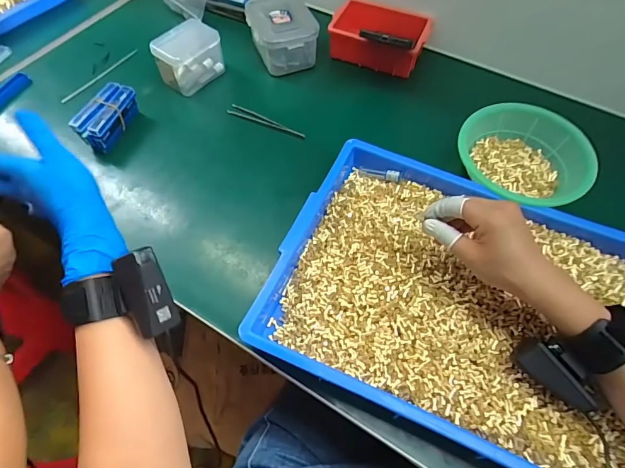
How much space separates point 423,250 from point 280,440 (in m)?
0.302

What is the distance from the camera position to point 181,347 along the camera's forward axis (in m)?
1.037

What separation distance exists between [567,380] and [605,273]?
0.153m

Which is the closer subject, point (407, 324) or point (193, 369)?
point (407, 324)

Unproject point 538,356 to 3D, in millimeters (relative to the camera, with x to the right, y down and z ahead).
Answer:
(201, 109, 344)

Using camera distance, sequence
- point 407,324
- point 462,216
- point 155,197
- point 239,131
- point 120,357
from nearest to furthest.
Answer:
point 120,357
point 462,216
point 407,324
point 155,197
point 239,131

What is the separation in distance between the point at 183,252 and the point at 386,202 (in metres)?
0.262

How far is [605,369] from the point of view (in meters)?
0.325

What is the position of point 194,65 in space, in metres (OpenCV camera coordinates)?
(-0.188, -0.268, 0.614)

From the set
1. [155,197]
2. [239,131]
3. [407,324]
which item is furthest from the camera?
[239,131]

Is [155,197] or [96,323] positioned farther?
[155,197]

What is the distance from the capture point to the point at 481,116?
528 mm

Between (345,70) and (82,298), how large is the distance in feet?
1.801

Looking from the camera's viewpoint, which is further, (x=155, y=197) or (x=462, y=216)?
(x=155, y=197)

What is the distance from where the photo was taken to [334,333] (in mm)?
396

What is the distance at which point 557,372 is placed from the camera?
1.115 feet

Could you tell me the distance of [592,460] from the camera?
1.117 ft

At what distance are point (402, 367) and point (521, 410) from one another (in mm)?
115

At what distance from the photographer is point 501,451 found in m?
0.334

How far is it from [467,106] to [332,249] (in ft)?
1.440

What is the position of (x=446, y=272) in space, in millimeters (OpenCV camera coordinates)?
(148, 43, 428)

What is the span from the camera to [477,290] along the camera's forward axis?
415 millimetres

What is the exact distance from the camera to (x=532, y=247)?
0.346 m
